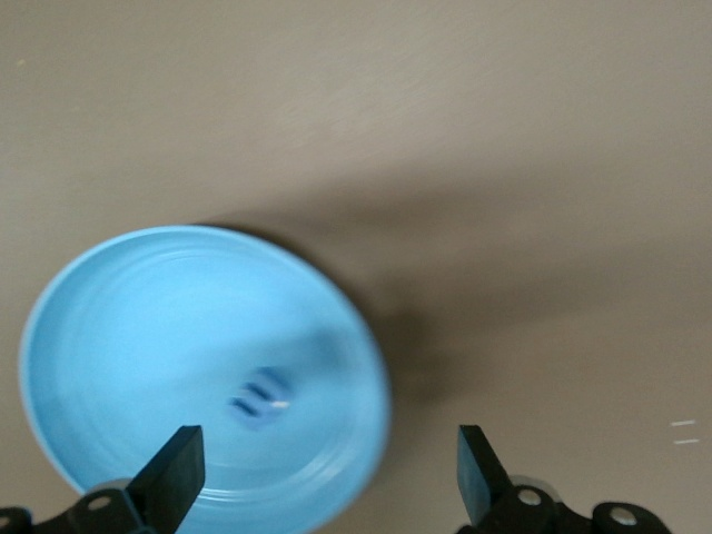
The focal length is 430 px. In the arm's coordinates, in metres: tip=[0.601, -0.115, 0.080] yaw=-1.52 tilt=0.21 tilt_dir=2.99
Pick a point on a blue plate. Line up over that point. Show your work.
Blue plate: pixel (134, 334)
Going straight down, the gripper lands at: (345, 348)
Gap right in the image: about -0.121 m
Gap up in the image: about 0.005 m
Image right, in the arm's axes = (cos(yaw), sin(yaw)) = (cos(-1.52), sin(-1.52)) = (0.051, -0.999)
Image up, in the arm's axes = (-sin(yaw), cos(yaw)) = (0.999, 0.051)
Move = gap right * image right + gap up * image up = -0.121 * (0.051, -0.999) + 0.005 * (0.999, 0.051) = (-0.001, 0.121) m
Target = tip + move = (0.601, -0.115) + (-0.001, 0.121) = (0.600, 0.006) m
Length of the move = sqrt((-0.001)^2 + 0.121^2) = 0.121 m
Lined up before the move (within 0.02 m)? 0.121 >= 0.02, so no
